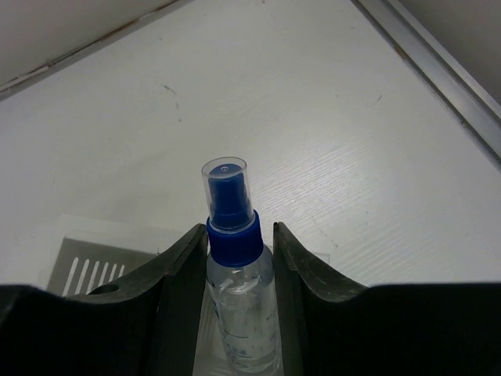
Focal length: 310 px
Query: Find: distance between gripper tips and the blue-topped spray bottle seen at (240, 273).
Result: 2.3 cm.
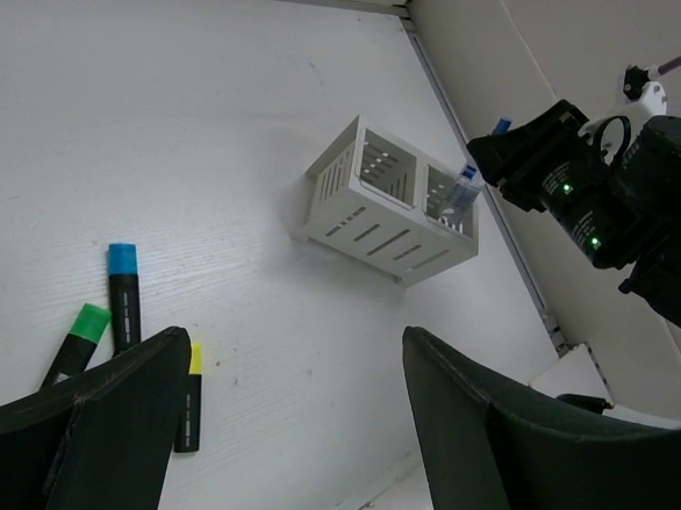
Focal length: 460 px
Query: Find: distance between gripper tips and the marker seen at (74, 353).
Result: 32.0 cm.
